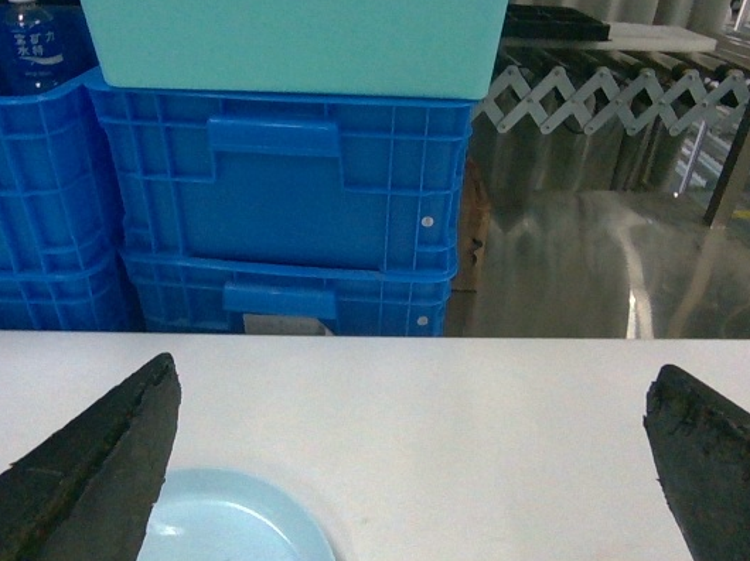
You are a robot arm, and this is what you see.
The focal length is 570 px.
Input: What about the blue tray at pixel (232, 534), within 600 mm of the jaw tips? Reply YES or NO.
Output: YES
